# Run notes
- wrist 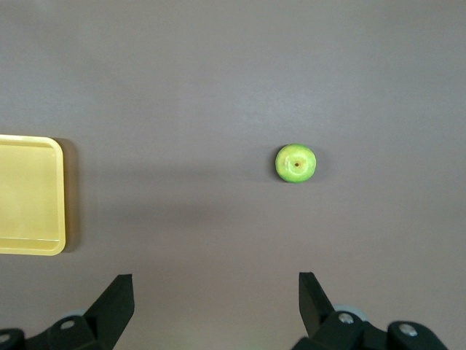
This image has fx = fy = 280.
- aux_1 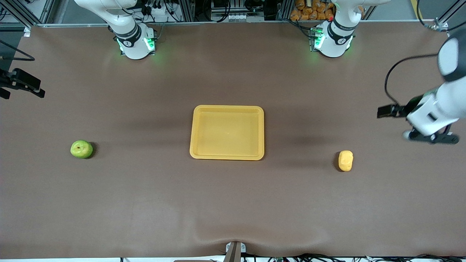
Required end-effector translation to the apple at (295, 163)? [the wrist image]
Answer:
Head 13.7 cm to the right, 3.8 cm up and 40.7 cm forward.
